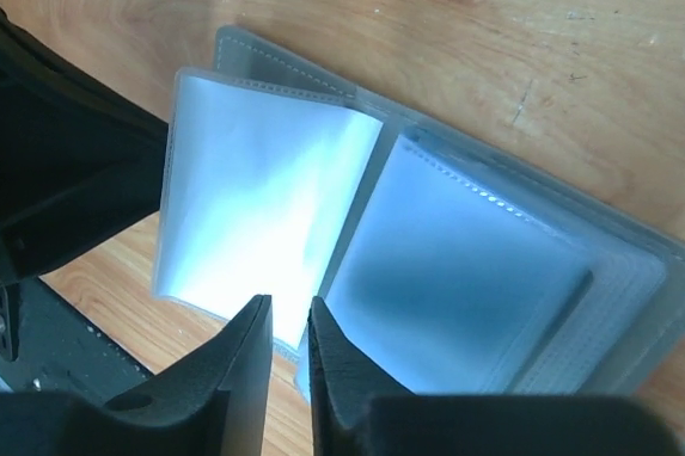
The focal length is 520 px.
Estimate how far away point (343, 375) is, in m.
0.086
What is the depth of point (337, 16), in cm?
15.6
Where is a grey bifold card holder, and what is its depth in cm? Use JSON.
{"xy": [500, 288], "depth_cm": 13.1}
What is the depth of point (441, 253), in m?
0.139
